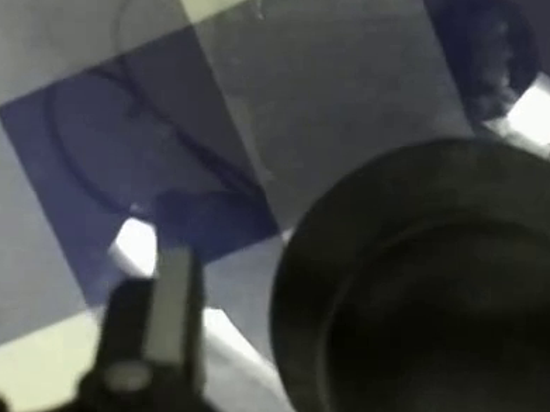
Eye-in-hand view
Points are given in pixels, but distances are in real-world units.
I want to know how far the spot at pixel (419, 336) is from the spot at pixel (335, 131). 5.9 cm
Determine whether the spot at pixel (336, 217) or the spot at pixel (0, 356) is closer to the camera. the spot at pixel (336, 217)
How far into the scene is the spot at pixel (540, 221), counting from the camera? 15.1 cm
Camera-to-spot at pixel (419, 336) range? 14.8 cm
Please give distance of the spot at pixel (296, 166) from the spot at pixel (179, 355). 7.7 cm
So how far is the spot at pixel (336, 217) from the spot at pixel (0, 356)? 8.5 cm
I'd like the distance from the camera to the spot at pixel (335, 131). 19.5 cm
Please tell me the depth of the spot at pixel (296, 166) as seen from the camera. 19.7 cm
